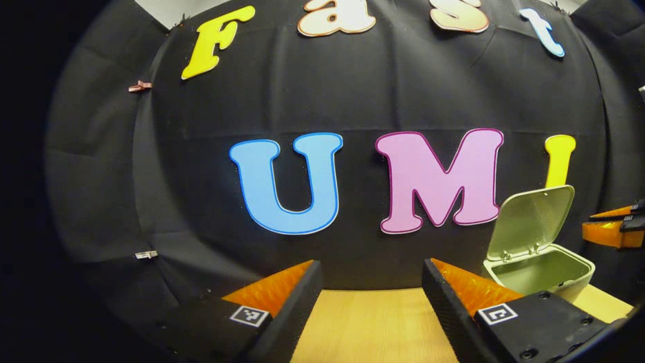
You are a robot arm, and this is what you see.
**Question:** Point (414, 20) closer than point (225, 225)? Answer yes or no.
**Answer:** Yes

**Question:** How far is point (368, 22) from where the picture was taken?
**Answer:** Around 486 mm

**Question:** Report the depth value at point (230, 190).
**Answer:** Around 625 mm

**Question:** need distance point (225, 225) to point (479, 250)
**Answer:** Around 806 mm

